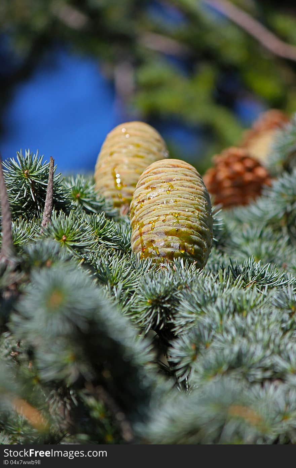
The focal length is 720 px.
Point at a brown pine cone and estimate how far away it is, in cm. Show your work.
Pixel: (235, 177)
Opposite edges: (205, 185), (266, 171)
Size in pixels = sqrt((266 - 205)**2 + (185 - 171)**2) = 63 px
True size ~ 5.9 cm
Distance = focal length * true size / size in pixels = 720 * 5.9 / 63 = 67.4 cm
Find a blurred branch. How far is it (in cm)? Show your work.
Pixel: (48, 196)
Opposite edges: (41, 232), (52, 158)
Size in pixels = sqrt((52 - 41)**2 + (232 - 158)**2) = 75 px
True size ~ 4.3 cm
Distance = focal length * true size / size in pixels = 720 * 4.3 / 75 = 41.3 cm
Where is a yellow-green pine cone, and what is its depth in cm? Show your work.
Pixel: (171, 213)
Opposite edges: (164, 159), (177, 256)
Size in pixels = sqrt((177 - 164)**2 + (256 - 159)**2) = 98 px
True size ~ 5.6 cm
Distance = focal length * true size / size in pixels = 720 * 5.6 / 98 = 41.1 cm
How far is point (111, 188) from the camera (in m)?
0.491
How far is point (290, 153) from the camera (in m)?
0.617
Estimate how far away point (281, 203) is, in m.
0.534
